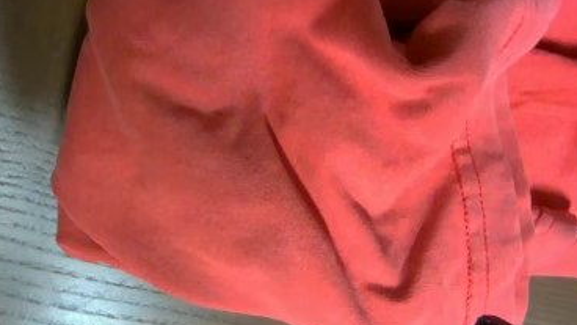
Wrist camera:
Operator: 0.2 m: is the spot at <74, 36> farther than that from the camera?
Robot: no
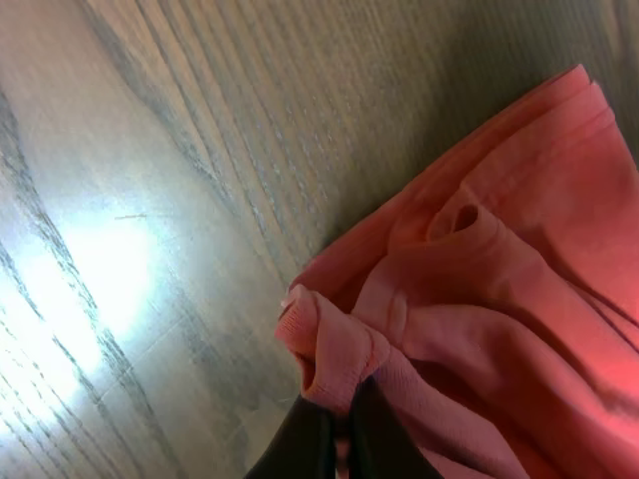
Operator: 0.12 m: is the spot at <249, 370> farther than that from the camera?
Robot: yes
